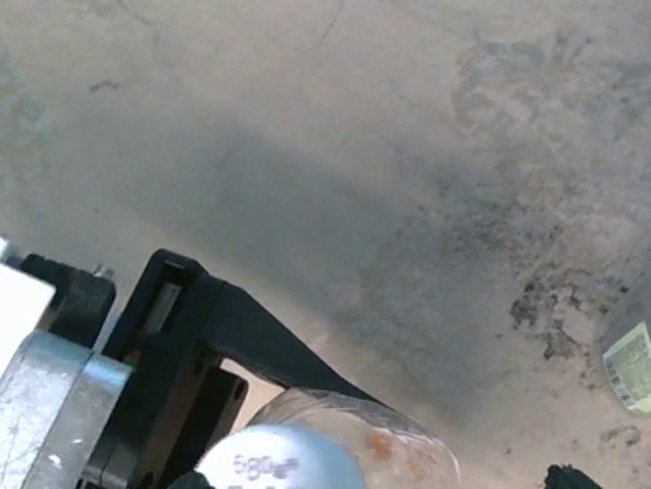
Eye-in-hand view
**Tell me how far into the scene the spot at pixel (318, 33) sits, measured from the camera. Answer in cm.**
45.9

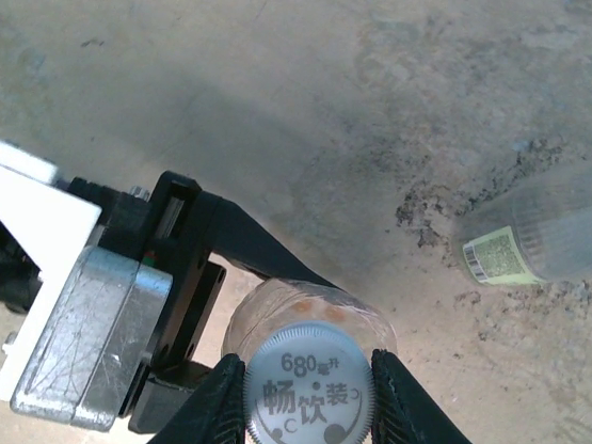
**Tell me how far into the scene the green-and-white-label bottle seen at (559, 236) sits, measured from the camera. Answer in cm.**
19.9

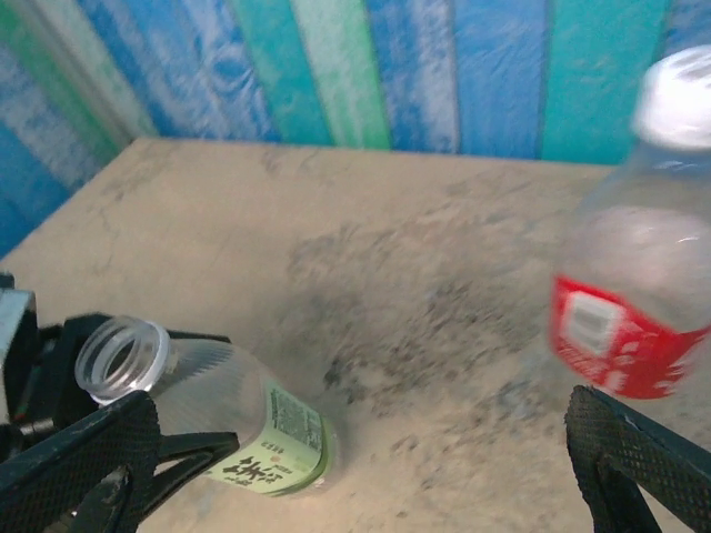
**Tell me how far into the scene the spot at pixel (282, 453) sits, measured from the camera. Answer in cm.**
25.5

